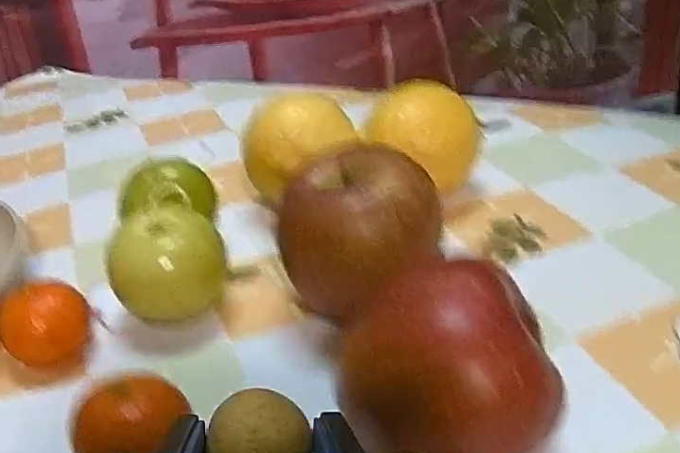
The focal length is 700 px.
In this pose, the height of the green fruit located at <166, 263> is 0.04m.
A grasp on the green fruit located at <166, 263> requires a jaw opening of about 0.05m.
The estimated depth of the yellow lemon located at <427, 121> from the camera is 0.31m.
